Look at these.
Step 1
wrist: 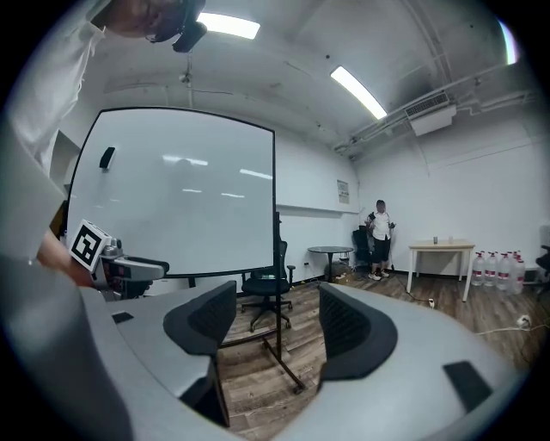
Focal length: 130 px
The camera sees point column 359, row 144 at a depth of 2.68 m.
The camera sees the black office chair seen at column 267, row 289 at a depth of 1.29 m.
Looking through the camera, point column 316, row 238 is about 2.61 m away.
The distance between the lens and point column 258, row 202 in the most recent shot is 0.72 m.
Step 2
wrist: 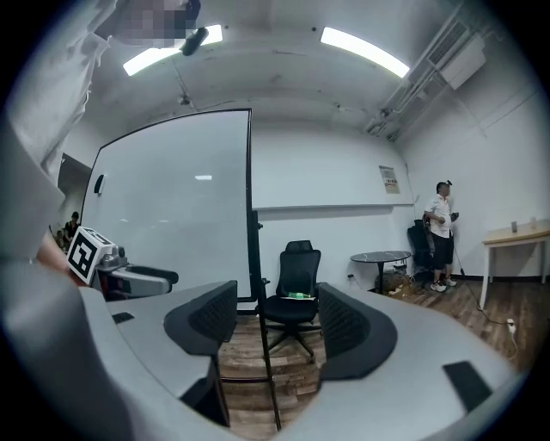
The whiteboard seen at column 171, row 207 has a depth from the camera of 0.45 m.
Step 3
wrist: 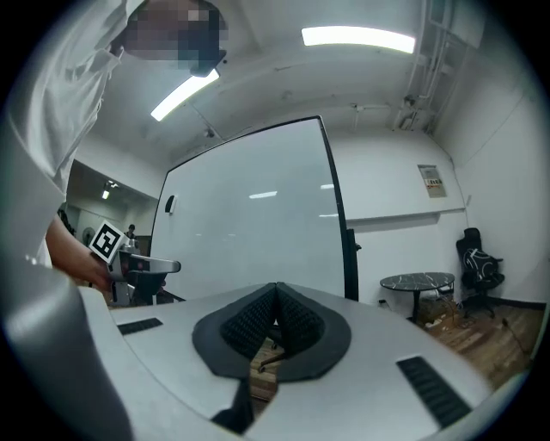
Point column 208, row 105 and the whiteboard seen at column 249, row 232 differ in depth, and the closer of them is the whiteboard seen at column 249, row 232.
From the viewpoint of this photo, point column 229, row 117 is 1.92 m away.
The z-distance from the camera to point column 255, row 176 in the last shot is 0.57 m.
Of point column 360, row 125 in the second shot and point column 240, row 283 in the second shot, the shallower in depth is point column 240, row 283 in the second shot.
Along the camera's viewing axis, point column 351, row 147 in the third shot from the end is 2.84 m out.
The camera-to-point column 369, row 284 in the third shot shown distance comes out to 1.34 m.
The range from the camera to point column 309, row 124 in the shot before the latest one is 2.05 m.
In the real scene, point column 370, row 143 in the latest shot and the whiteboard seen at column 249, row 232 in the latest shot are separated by 2.37 m, point to point.
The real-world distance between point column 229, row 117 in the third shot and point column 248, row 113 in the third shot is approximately 0.36 m.
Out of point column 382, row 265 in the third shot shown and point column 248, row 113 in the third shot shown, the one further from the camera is point column 248, row 113 in the third shot shown.
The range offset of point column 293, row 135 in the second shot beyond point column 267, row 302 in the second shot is 0.81 m.
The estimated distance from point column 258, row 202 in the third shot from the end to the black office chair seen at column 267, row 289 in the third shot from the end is 1.01 m.
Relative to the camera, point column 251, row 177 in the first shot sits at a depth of 0.71 m.
